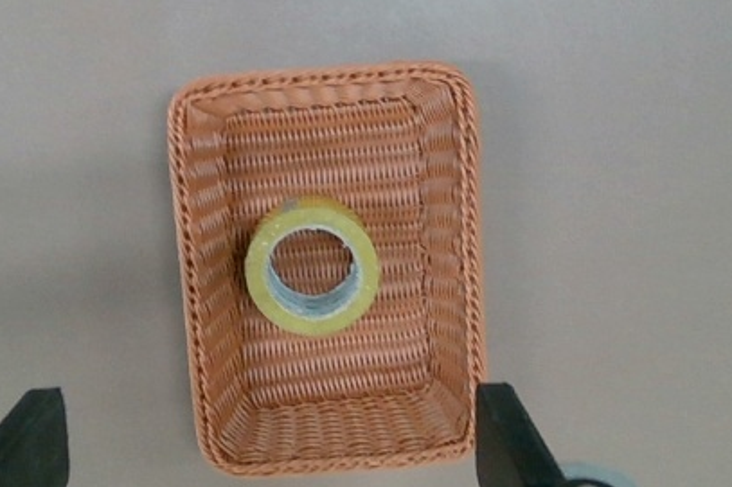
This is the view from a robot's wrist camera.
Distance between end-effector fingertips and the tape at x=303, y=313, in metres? 0.438
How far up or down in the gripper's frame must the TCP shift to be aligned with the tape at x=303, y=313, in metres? down: 0.133
